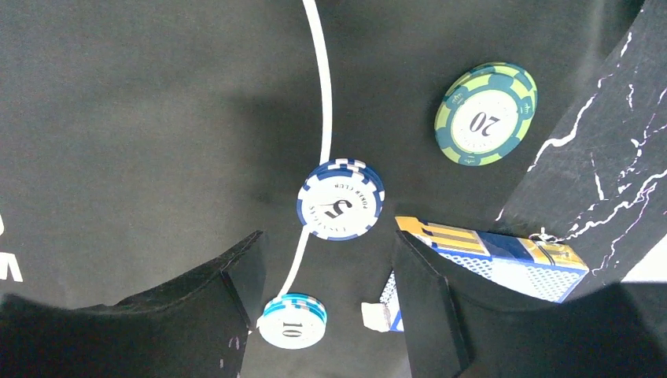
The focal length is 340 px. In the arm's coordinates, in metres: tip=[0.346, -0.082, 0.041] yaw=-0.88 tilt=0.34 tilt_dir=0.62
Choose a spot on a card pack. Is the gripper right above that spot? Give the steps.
Card pack: at (503, 264)
Spot straight below the gripper: (328, 213)
Gap right in the picture: about 0.088 m
Gap up in the picture: about -0.024 m
Picture right, in the arm's axes = (cos(yaw), sin(yaw)) = (cos(-0.88), sin(-0.88)) = (0.637, -0.771)
Picture up, in the arm's axes = (-sin(yaw), cos(yaw)) = (0.771, 0.637)
Move = gap right * picture right + gap up * picture up = 0.088 * (0.637, -0.771) + (-0.024) * (0.771, 0.637) = (0.038, -0.083) m
Goal = tip + move = (0.346, -0.082) + (0.038, -0.083) = (0.384, -0.165) m
Length of the move = sqrt(0.038^2 + (-0.083)^2) = 0.091 m
Lined up (within 0.02 m)? 0.091 >= 0.02, so no
